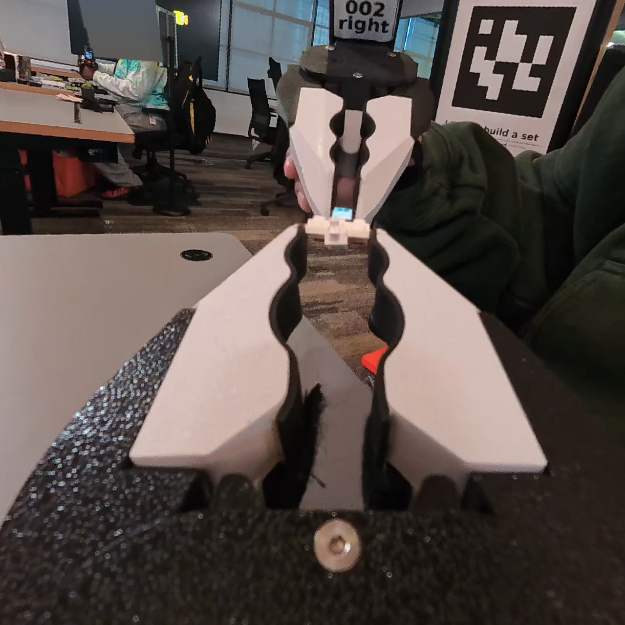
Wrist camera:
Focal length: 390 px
Is the marker sign at pixel [519, 56] or is the small white studded plate at pixel [336, 231] the farther one from the camera?
A: the marker sign B: the small white studded plate
=> A: the marker sign
what is distance of the surface at [406, 316] to the camera
A: 0.44 meters B: 0.09 meters C: 0.20 meters
=> B: 0.09 meters
How far is the surface at [38, 211] from me, looking through this camera?
A: 2.27 meters B: 1.04 meters C: 0.48 meters
=> A: 2.27 meters
Need to know if the surface at [184, 435] is further from the camera than the surface at [82, 98].
A: No B: Yes
=> A: No
How far off is the marker sign at pixel [519, 56] from the surface at [82, 98]?
A: 3.52 meters B: 6.13 meters C: 1.17 meters D: 2.03 meters
=> D: 2.03 meters
Estimate the camera's range to the surface at [191, 78].
A: 2.74 meters B: 1.33 meters
=> A: 2.74 meters
At what distance from the camera does the surface at [9, 84] appear?
A: 2.04 meters B: 3.64 meters
=> A: 2.04 meters
Give me the range from the camera to the surface at [180, 46].
A: 44.66 meters B: 21.14 meters C: 10.00 meters D: 4.73 meters
=> D: 4.73 meters
